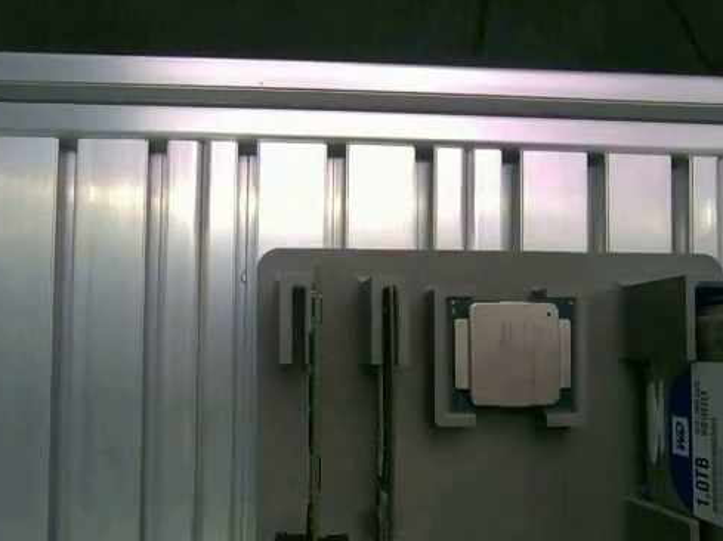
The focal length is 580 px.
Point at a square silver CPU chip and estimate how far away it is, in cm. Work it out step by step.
Pixel: (515, 351)
Edges: (515, 302), (515, 405)
Apparent span = 405 - 302 = 103 px
Actual span ≈ 4.2 cm
Distance = focal length · actual span / apparent span = 580 · 4.2 / 103 = 23.7 cm
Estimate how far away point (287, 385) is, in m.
0.25
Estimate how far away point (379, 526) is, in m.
0.24
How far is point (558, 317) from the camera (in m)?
0.24
